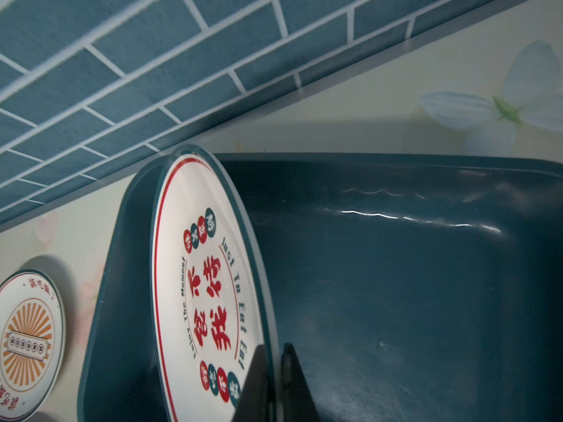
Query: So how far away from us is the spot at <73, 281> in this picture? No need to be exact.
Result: 12 inches.
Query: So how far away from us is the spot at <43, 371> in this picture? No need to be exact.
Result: 12 inches.
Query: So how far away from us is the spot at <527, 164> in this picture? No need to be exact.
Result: 6 inches.
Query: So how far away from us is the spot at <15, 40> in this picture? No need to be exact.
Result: 7 inches.
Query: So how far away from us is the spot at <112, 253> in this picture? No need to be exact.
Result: 9 inches.
